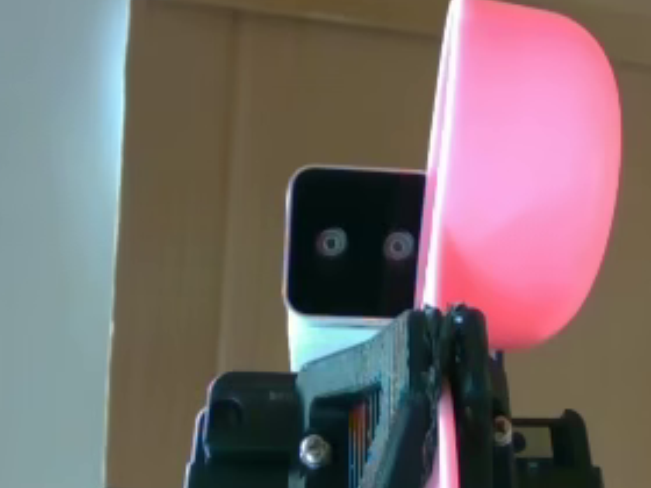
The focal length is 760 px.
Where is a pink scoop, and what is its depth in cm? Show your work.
Position in the image: (524, 135)
Edge pixels: (499, 347), (543, 13)
Size in the image = √((543 - 499)² + (347 - 13)²) = 337 px
Real size ≈ 6.5 cm
Depth = focal length · real size / size in the image = 760 · 6.5 / 337 = 14.7 cm
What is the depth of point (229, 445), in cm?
17.7
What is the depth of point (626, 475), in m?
0.933
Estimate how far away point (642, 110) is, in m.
0.888
